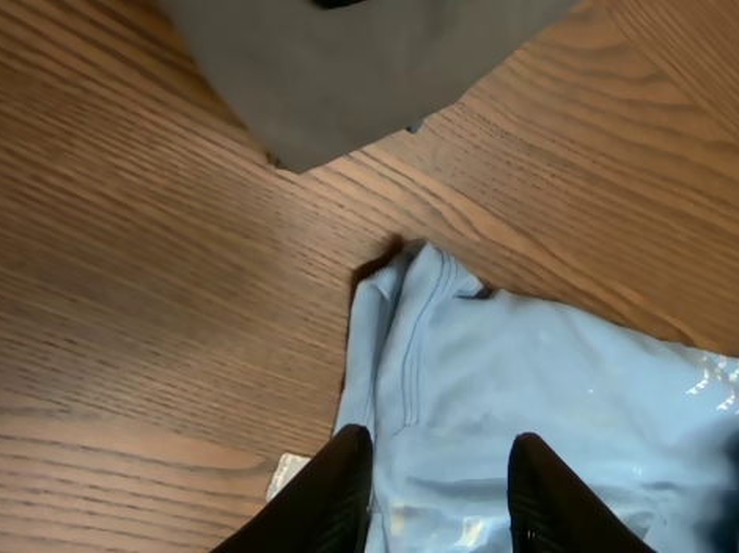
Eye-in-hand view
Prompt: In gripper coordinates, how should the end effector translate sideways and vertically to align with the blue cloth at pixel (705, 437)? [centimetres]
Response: right: 19.5 centimetres and down: 20.5 centimetres

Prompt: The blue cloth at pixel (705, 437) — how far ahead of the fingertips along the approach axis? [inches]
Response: about 8.4 inches

